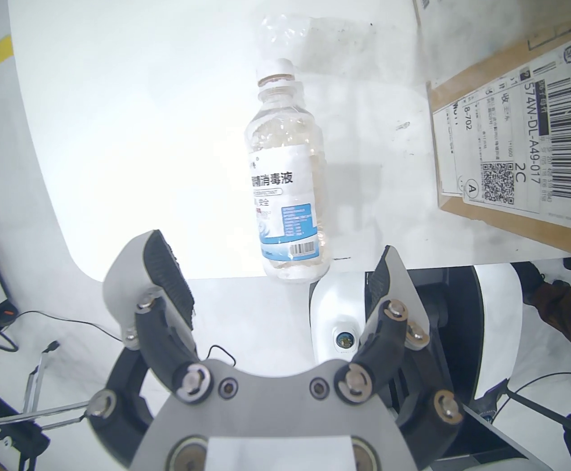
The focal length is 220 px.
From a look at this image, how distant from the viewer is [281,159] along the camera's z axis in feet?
0.519

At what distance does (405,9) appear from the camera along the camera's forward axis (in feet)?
0.562

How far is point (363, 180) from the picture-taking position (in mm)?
219

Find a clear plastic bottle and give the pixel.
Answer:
(287, 176)

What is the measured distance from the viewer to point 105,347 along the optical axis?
45.96 inches

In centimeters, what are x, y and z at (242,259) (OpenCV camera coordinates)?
(-5.1, 2.9, 25.4)

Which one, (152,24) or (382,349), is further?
(152,24)

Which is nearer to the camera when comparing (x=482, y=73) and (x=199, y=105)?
(x=482, y=73)

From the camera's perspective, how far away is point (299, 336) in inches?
40.31

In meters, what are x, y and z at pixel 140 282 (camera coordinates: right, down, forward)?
(-0.060, 0.019, 0.085)

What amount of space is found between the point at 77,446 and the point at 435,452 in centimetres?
293.9

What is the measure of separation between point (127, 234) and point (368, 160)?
11.48 inches

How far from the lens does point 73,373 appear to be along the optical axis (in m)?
1.259

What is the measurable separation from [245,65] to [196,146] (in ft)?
0.294

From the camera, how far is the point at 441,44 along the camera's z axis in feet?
0.498

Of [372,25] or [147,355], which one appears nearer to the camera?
[147,355]

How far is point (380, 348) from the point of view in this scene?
0.240 feet

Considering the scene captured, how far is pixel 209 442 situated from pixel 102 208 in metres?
0.299
